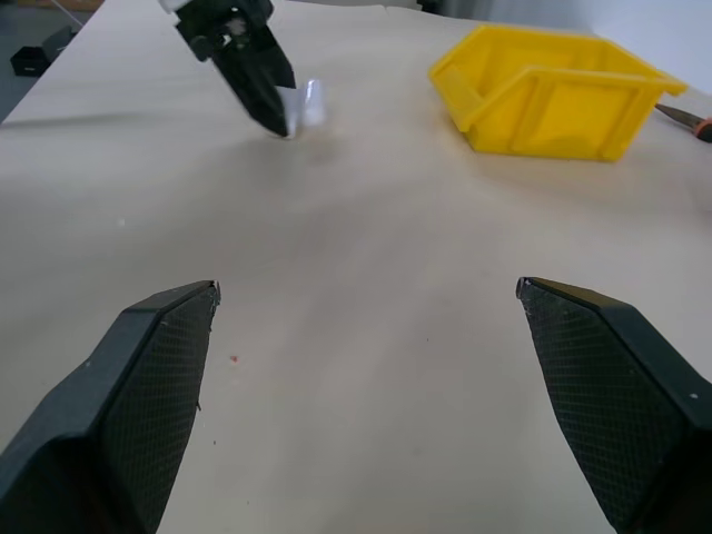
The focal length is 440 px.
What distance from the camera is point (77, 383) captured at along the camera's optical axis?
0.061 m

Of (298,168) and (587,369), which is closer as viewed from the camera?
(587,369)

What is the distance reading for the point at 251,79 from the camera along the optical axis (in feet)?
1.034

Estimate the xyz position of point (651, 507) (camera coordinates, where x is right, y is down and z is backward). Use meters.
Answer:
(0.042, 0.034, -0.062)

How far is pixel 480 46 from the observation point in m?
0.427

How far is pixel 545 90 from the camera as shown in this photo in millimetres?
339

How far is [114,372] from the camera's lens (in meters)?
0.062

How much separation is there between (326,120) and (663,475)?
14.81 inches

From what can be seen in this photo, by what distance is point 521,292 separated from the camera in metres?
0.104

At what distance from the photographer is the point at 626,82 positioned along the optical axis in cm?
33.6

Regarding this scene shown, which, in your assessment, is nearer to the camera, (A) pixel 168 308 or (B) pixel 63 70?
(A) pixel 168 308

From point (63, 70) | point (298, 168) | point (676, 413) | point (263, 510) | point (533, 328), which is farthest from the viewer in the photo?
point (63, 70)

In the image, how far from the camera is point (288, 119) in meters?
0.345

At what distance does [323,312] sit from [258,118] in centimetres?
18.5

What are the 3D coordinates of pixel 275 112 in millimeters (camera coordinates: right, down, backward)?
(-58, -119, -331)

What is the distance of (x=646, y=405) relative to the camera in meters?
0.062

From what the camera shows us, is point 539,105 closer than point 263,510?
No

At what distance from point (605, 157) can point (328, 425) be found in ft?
1.159

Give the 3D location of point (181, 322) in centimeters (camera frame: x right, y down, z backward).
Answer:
(-3.1, 1.0, -8.1)

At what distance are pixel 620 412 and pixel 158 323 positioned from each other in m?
0.074

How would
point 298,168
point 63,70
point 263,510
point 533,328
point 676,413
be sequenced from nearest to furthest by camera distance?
point 676,413
point 533,328
point 263,510
point 298,168
point 63,70

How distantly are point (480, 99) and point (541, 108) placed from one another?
0.050 metres

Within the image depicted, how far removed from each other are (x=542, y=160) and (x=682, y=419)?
0.362m
